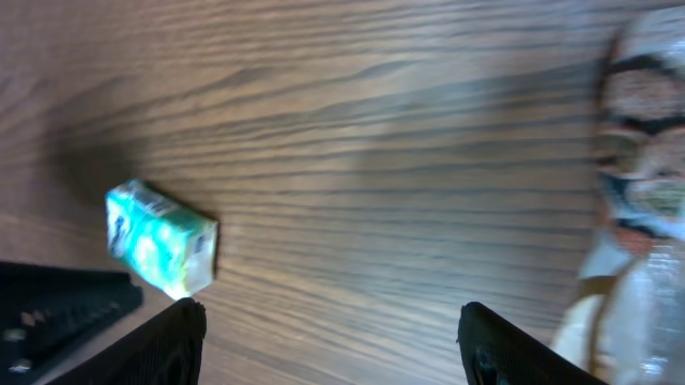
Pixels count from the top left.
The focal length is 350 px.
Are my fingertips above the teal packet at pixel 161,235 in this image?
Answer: no
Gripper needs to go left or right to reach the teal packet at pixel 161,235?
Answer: left
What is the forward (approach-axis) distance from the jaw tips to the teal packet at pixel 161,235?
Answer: 4.0 inches
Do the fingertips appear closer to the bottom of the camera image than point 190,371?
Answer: no
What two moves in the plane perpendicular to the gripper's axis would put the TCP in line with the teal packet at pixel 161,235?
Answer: left 4.2 inches and down 1.5 inches
